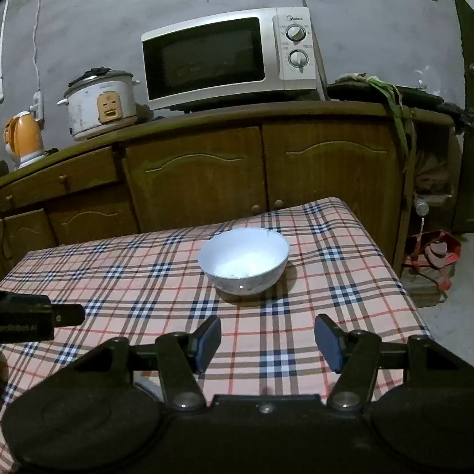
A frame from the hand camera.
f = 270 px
Width of the small white bowl please. Answer in cm. Just the number.
=> 12.3
How far is the rice cooker seen at (100, 99) away from the microwave seen at (223, 58) in cm? Just the number.
=> 45.6
Find the distance between the rice cooker and the camera. Answer in cm. Just the number.
=> 67.0
